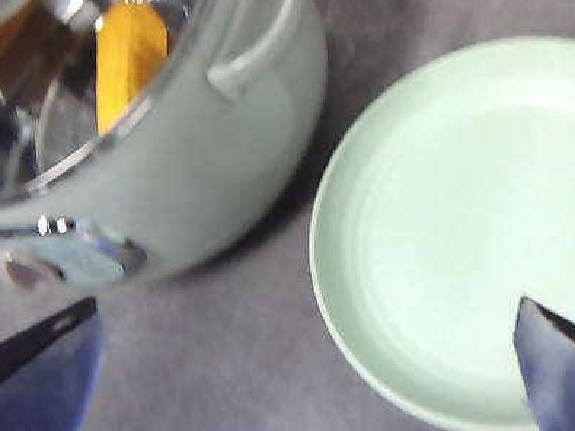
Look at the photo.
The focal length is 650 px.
I want to know how far the yellow corn at (127, 58) is from the camera.
(A) 0.400 m
(B) 0.202 m
(C) 0.102 m
A
depth from camera for the spot at pixel (473, 337)
(A) 0.073 m
(B) 0.154 m
(C) 0.035 m
(D) 0.325 m
D
What's the depth of the spot at pixel (546, 172) in this frame?
(A) 0.337 m
(B) 0.102 m
(C) 0.185 m
(D) 0.614 m
A
Can you estimate how far the yellow corn at (127, 58) is from the spot at pixel (182, 411)?
(A) 0.341 m
(B) 0.135 m
(C) 0.543 m
(D) 0.214 m
D
Along the viewing direction, how far away is the spot at pixel (405, 137)?
(A) 0.605 m
(B) 0.380 m
B
The spot at pixel (194, 401) farther than the spot at pixel (451, 385) by?
(A) 0.078 m
(B) 0.122 m
(C) 0.049 m
(D) 0.193 m
A
Camera-wise, the spot at pixel (526, 254) or the spot at pixel (182, 411), which is closer?
(A) the spot at pixel (182, 411)
(B) the spot at pixel (526, 254)
B
